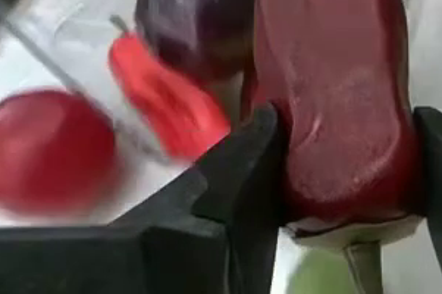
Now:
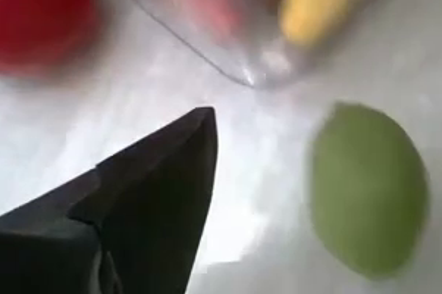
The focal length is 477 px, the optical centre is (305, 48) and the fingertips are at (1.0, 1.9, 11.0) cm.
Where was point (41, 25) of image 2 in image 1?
[75, 179]
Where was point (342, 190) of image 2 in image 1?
out of view
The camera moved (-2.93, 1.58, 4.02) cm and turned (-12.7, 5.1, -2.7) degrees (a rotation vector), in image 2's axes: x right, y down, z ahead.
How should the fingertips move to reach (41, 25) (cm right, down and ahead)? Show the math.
Same point in image 1: (75, 179)
Lens distortion: small
Without the rotation = (75, 179) rotated by (12.7, -5.1, 2.7) degrees = (25, 62)
Disparity in y = 62 - 25 = 37 px
Pixels from centre = 62 - 48 = 14 px
Depth = (focal length * move down - pixels from centre * move ahead) / disparity = (477 * 1.58 - 14 * 4.02) / 37 = (753.66 - 56.28) / 37 = 697.38 / 37 = 18.8 cm
Right of the camera = (x - centre x) * depth / focal length = (41 - 305) * 18.8 / 477 = -10.4 cm
Down from the camera = (y - centre y) * depth / focal length = (25 - 48) * 18.8 / 477 = -0.9 cm
Offset = (right, down, depth) - fingertips = (-10.4, -0.9, 18.8) - (1.0, 1.9, 11.0) = (-11.4, -2.8, 7.8) cm
Between the fingers? no
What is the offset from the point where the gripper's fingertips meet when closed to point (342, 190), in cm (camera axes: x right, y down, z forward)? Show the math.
Same point in image 1: out of view, so can't triangulate
Depth: about 16.3 cm
Right of the camera = (x - centre x) * depth / focal length = (342 - 305) * 16.3 / 477 = 1.3 cm
Down from the camera = (y - centre y) * depth / focal length = (190 - 48) * 16.3 / 477 = 4.9 cm
Offset = (right, down, depth) - fingertips = (1.3, 4.9, 16.3) - (1.0, 1.9, 11.0) = (0.3, 3.0, 5.3) cm
Between the fingers? no
